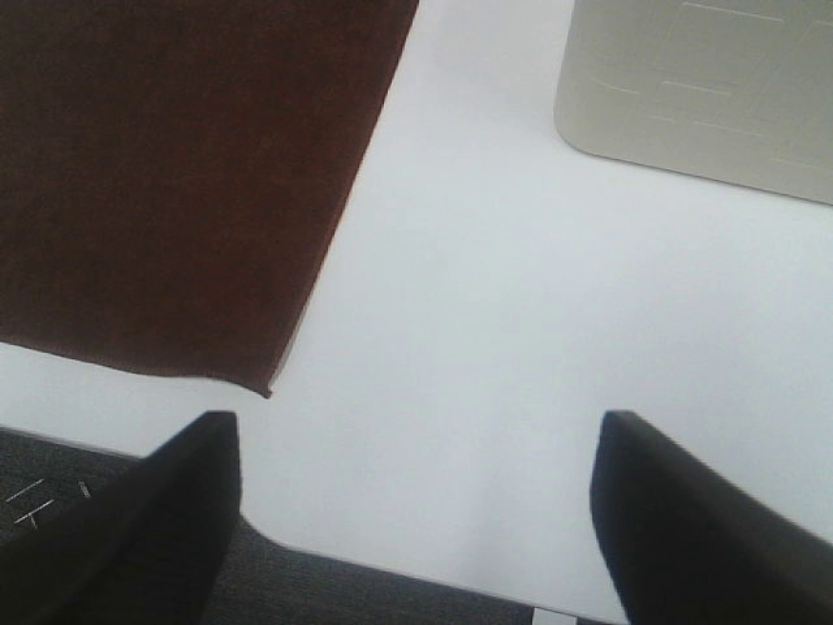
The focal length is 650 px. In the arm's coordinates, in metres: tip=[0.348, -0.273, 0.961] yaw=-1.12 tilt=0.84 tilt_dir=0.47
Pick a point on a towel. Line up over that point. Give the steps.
Towel: at (169, 184)
Spot straight below the gripper: (417, 563)
Error right in the picture: about -0.153 m
Error up in the picture: about 0.219 m
Picture right, in the arm's axes = (cos(yaw), sin(yaw)) = (cos(-1.12), sin(-1.12)) = (0.436, -0.900)
Picture up, in the arm's axes = (-sin(yaw), cos(yaw)) = (0.900, 0.436)
Move = error right * picture right + error up * picture up = -0.153 * (0.436, -0.900) + 0.219 * (0.900, 0.436) = (0.130, 0.233) m
Target = tip + move = (0.348, -0.273) + (0.130, 0.233) = (0.478, -0.040) m
Length of the move = sqrt(0.130^2 + 0.233^2) = 0.267 m
Lined up already (within 0.02 m)? 0.267 >= 0.02, so no
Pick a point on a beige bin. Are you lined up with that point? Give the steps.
Beige bin: at (703, 93)
Spot straight below the gripper: (417, 563)
Error right in the picture: about 0.151 m
Error up in the picture: about 0.219 m
Picture right, in the arm's axes = (cos(yaw), sin(yaw)) = (cos(-1.12), sin(-1.12)) = (0.436, -0.900)
Picture up, in the arm's axes = (-sin(yaw), cos(yaw)) = (0.900, 0.436)
Move = error right * picture right + error up * picture up = 0.151 * (0.436, -0.900) + 0.219 * (0.900, 0.436) = (0.263, -0.040) m
Target = tip + move = (0.348, -0.273) + (0.263, -0.040) = (0.611, -0.313) m
Length of the move = sqrt(0.263^2 + (-0.040)^2) = 0.266 m
Lined up (within 0.02 m)? 0.266 >= 0.02, so no
